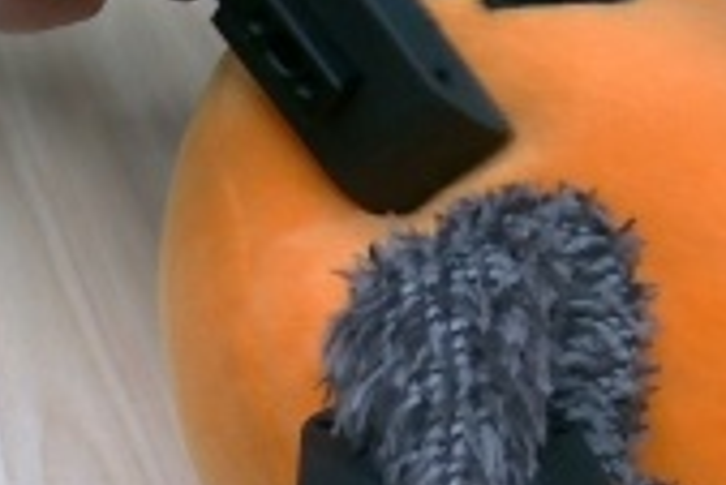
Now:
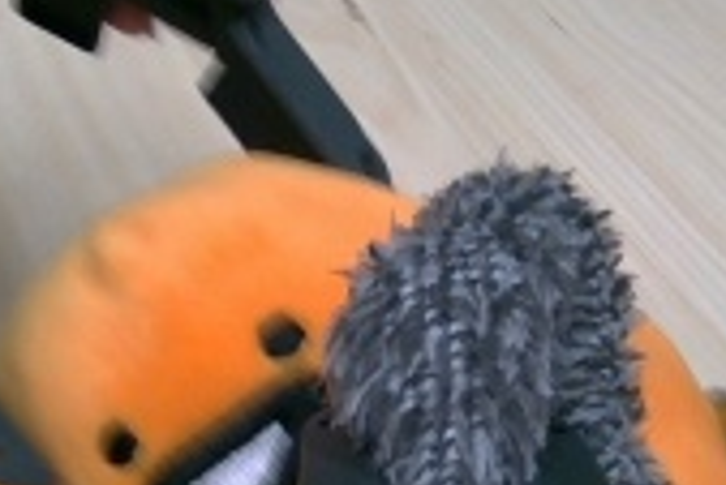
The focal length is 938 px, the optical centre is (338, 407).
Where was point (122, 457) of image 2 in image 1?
moved
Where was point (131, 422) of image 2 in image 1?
moved
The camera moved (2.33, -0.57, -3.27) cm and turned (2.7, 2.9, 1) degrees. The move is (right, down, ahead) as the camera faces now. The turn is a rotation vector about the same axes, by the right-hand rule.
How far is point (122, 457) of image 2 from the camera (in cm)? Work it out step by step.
Match in image 1: it moved, so can't triangulate
Depth: about 14.7 cm
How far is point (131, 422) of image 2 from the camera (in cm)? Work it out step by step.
Match in image 1: it moved, so can't triangulate
Depth: about 14.5 cm
